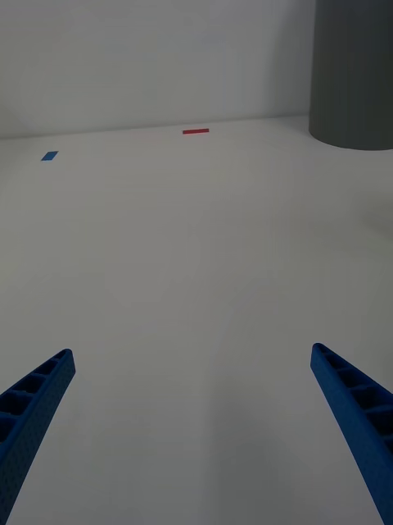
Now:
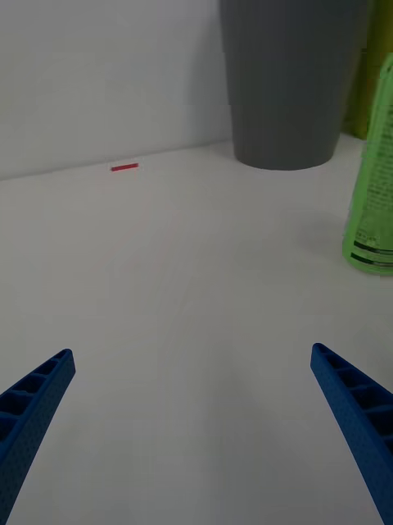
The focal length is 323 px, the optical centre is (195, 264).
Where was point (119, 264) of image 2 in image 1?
[181, 220]
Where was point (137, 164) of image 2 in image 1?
[208, 129]
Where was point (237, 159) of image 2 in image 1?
[310, 134]
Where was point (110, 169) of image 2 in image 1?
[182, 132]
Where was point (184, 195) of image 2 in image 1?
[251, 164]
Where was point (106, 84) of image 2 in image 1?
[191, 45]
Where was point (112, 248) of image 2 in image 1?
[176, 205]
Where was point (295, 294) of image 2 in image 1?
[350, 270]
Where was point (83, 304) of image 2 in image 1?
[144, 250]
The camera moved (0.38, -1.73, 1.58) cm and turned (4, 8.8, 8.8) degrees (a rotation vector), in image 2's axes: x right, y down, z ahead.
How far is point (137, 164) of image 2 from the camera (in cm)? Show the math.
In image 1: (208, 129)
Lens distortion: small
Without the rotation = (208, 129) rotated by (-4, -8.8, -8.8) degrees = (140, 157)
Parallax in y = 157 - 164 = -7 px, too small to triangulate
Depth by eye ≈ 54.3 cm
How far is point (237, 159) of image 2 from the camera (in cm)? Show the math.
In image 1: (310, 134)
Lens distortion: small
Without the rotation = (310, 134) rotated by (-4, -8.8, -8.8) degrees = (237, 152)
Parallax in y = 152 - 159 = -7 px, too small to triangulate
Depth by eye ≈ 52.1 cm
